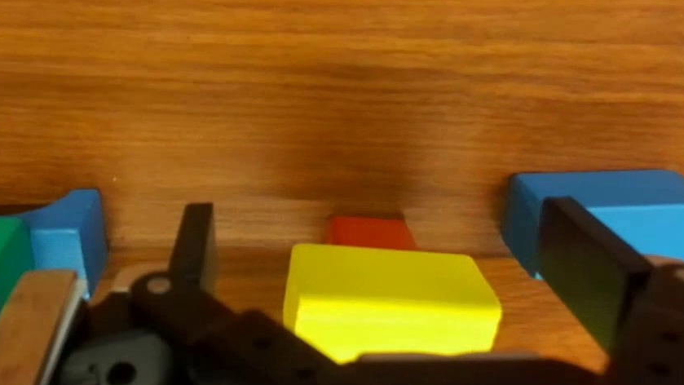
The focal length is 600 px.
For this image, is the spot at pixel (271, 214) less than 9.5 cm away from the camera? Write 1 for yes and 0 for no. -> 0
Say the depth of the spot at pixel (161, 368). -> 11.4 cm
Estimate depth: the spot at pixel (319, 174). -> 22.1 cm
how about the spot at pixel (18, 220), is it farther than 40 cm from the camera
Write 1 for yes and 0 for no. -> 0
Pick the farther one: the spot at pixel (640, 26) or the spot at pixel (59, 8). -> the spot at pixel (640, 26)
